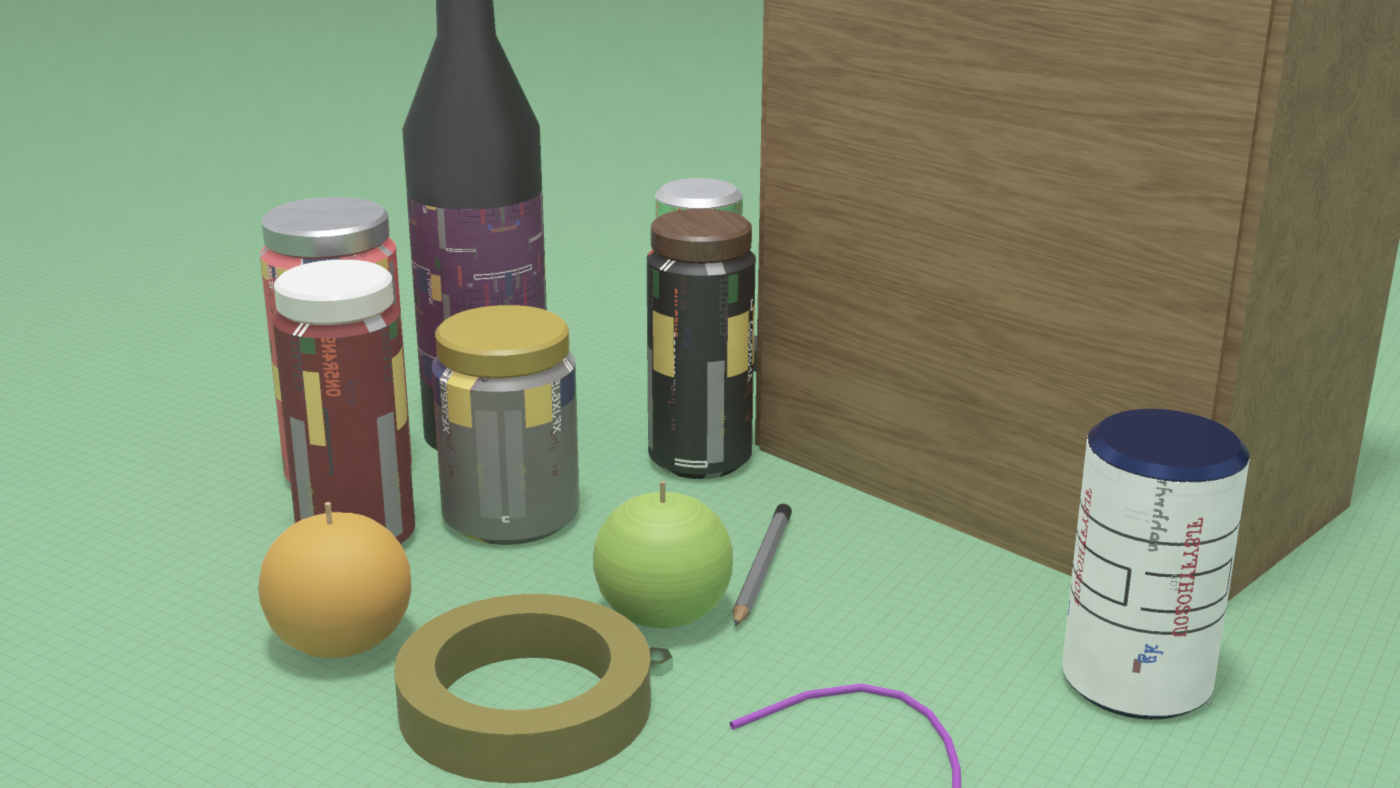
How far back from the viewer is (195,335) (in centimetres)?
110.9

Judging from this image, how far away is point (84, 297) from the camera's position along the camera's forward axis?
3.863ft

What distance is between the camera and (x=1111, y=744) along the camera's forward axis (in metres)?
0.681

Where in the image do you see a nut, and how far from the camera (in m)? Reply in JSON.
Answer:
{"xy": [660, 661], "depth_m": 0.725}

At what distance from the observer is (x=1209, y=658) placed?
0.691m

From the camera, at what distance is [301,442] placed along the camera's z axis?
793mm

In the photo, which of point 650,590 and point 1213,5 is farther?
point 650,590

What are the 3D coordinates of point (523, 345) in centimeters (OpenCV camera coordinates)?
(-8.8, -2.4, 80.0)

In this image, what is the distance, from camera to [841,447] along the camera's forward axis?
2.944 feet

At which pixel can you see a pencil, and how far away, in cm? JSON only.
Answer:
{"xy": [761, 563], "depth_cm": 80.5}

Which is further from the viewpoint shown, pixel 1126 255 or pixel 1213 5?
pixel 1126 255

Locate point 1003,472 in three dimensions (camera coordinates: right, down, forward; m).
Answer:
(0.155, 0.040, 0.822)

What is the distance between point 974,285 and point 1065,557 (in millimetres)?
145

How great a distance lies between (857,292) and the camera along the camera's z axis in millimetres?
856

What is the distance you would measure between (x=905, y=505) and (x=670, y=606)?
19.2cm

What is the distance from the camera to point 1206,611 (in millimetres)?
676

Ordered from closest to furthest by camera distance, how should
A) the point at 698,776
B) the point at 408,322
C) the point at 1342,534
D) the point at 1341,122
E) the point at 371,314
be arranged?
1. the point at 698,776
2. the point at 1341,122
3. the point at 371,314
4. the point at 1342,534
5. the point at 408,322

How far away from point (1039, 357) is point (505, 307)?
277mm

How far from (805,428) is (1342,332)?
11.33 inches
